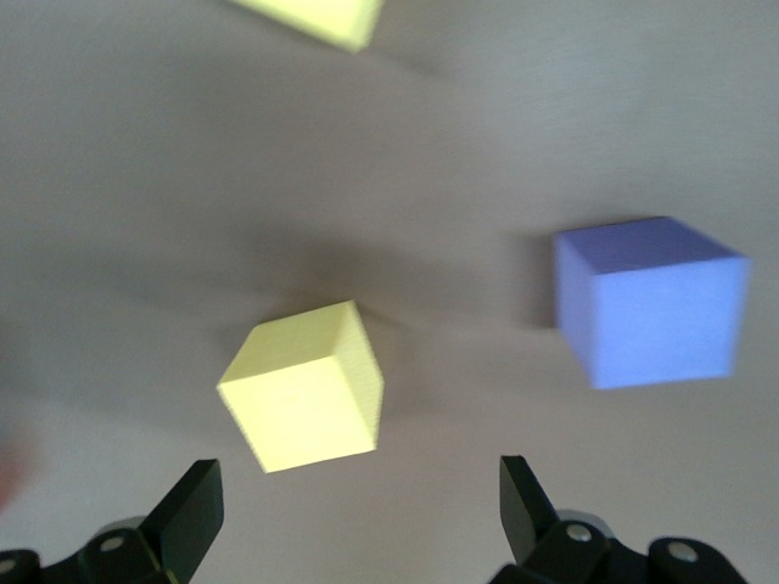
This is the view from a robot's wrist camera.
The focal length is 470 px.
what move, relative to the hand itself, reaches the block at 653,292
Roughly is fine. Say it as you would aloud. Right twelve centimetres, up six centimetres, forward four centimetres
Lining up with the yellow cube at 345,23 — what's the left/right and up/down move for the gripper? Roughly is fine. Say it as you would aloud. Left one centimetre, up fifteen centimetres
